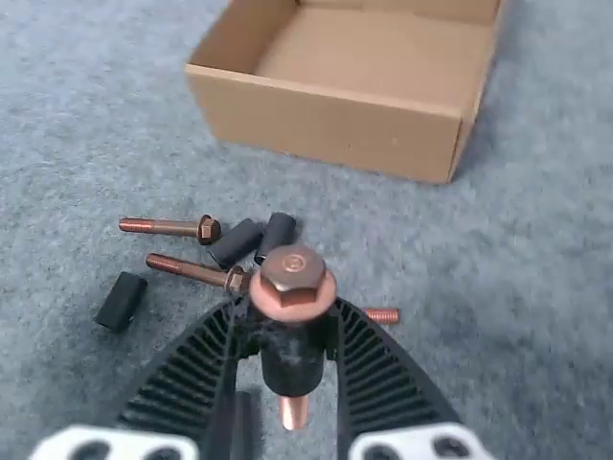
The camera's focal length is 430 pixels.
1. Who is nearer to the camera, the spot at 38,318 or the sleeved bolt @ 292,279? Answer in JSON.
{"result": "sleeved bolt @ 292,279"}
2. Let me know the depth of the cardboard box @ 336,125. Use mm. Answer in JSON.
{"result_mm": 277}
3. Find the depth of the spot at 206,180. Use mm. Answer in JSON.
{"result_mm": 327}
4. Estimate how far from the lens the spot at 290,94 is. Use mm. Answer in JSON.
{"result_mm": 270}
